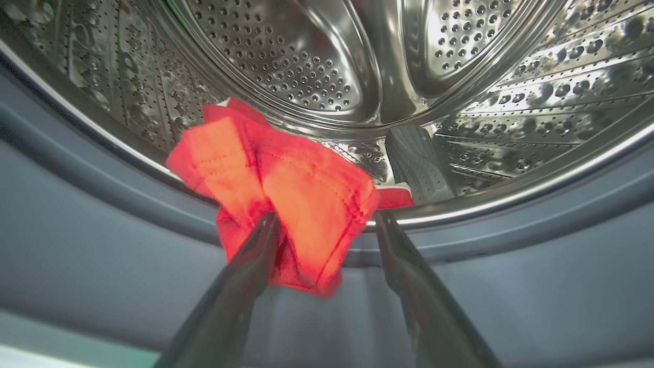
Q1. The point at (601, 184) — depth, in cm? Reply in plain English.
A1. It's about 8.7cm away.

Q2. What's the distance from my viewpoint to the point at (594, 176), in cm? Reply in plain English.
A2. 8.9cm, roughly.

